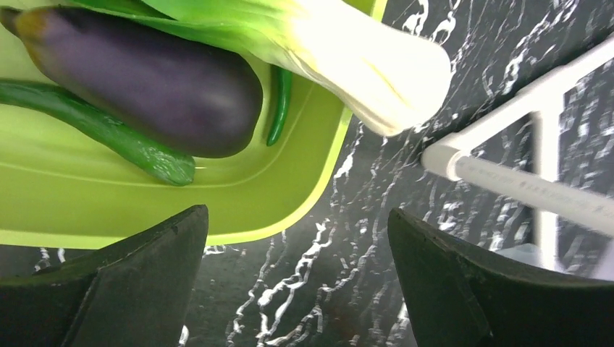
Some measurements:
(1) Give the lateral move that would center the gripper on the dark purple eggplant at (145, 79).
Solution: left: 8.4 centimeters
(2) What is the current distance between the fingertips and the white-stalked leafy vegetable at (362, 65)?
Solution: 8.4 centimeters
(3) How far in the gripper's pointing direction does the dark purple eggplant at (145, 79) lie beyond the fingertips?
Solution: 6.9 centimeters
